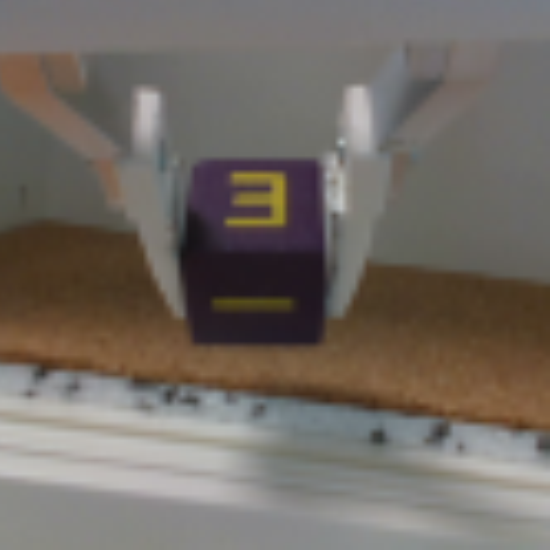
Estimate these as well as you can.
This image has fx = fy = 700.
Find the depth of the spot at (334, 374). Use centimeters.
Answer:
The spot at (334, 374) sits about 23.4 cm away.
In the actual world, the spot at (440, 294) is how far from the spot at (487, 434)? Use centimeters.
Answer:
It comes to 19.0 cm.
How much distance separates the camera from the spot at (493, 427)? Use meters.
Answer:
I'd estimate 0.214 m.
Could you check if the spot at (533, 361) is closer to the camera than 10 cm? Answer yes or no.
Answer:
no
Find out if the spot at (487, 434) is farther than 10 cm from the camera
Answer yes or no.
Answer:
yes
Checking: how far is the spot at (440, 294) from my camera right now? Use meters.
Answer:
Somewhere near 0.399 m.
